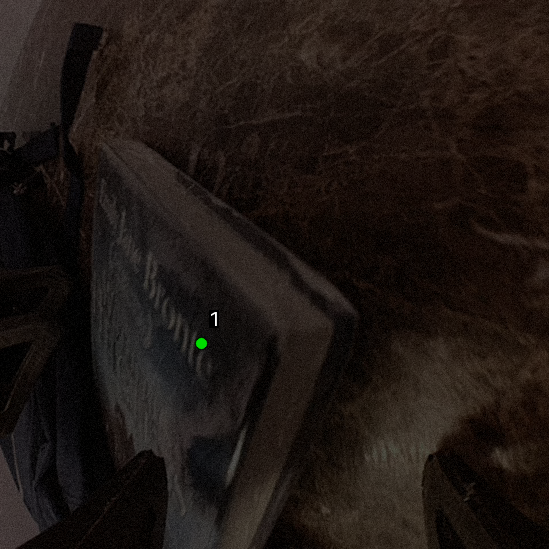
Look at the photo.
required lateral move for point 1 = left
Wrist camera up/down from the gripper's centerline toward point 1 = up
